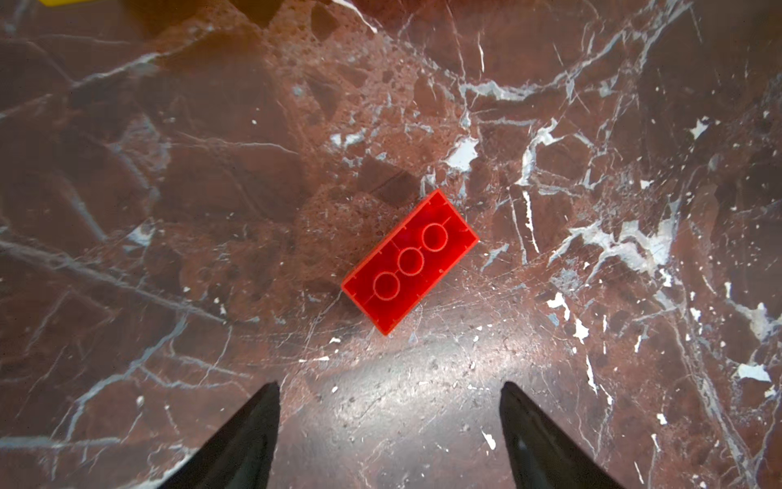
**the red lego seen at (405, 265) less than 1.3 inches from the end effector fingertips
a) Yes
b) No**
b

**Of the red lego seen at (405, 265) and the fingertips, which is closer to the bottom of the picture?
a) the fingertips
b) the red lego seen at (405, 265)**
a

